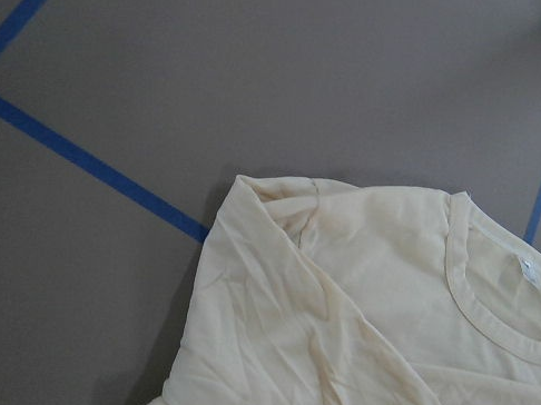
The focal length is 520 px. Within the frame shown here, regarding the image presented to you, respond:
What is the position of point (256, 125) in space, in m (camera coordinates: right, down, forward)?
(-0.010, -0.053, 0.355)

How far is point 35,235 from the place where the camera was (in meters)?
0.292

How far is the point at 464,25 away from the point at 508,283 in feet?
0.724

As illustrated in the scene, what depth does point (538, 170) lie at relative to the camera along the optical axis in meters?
0.446

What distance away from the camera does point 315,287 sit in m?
0.335

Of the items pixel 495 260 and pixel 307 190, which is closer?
pixel 307 190

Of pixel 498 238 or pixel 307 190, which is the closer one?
pixel 307 190

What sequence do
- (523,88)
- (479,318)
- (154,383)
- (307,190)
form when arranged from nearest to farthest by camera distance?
1. (154,383)
2. (307,190)
3. (479,318)
4. (523,88)

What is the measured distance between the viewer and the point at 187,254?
322 mm

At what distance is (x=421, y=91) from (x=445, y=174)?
0.226ft

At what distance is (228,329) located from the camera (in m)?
0.310

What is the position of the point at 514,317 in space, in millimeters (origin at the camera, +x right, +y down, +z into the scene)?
(192, 90, 404)

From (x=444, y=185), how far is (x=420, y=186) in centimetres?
2.3

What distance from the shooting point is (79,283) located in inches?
11.71

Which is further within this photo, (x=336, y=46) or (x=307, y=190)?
(x=336, y=46)

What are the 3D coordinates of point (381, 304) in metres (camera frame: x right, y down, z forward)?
(0.076, 0.070, 0.357)

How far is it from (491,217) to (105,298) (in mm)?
301

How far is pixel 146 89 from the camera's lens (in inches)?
12.99

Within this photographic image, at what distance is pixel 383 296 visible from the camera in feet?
1.177

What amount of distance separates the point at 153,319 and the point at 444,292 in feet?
0.692

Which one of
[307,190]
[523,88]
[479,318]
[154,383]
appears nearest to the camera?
[154,383]

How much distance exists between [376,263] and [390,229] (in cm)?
2.8

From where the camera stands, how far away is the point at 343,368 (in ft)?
1.079
